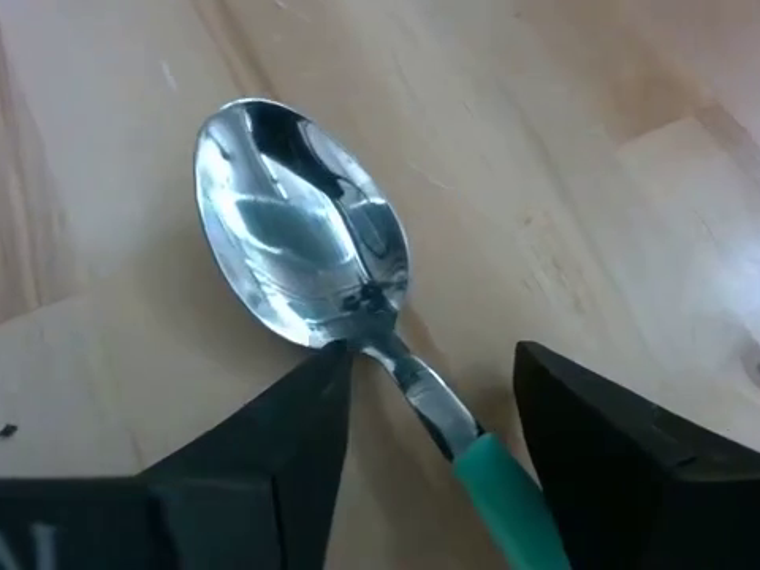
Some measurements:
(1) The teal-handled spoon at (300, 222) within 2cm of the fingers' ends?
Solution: No
